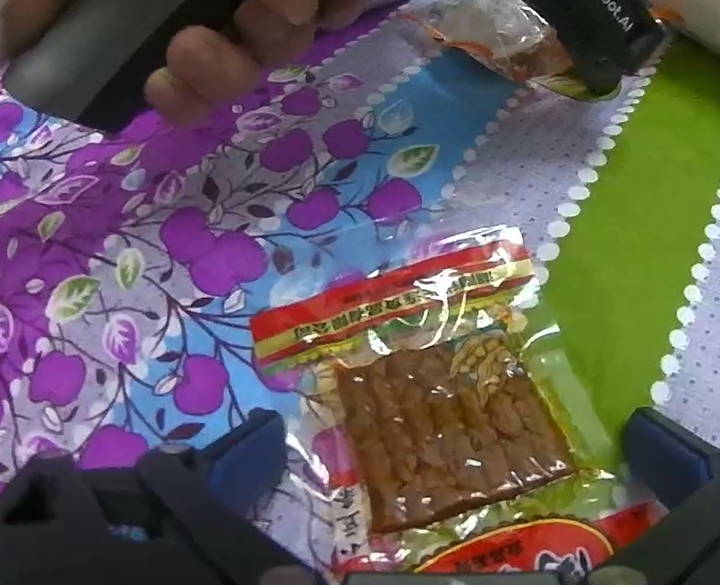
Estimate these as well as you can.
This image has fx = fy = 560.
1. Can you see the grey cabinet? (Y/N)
N
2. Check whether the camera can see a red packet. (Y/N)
Y
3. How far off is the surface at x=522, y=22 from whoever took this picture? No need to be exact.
approx. 20 cm
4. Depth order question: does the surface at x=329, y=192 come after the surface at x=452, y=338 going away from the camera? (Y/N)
Y
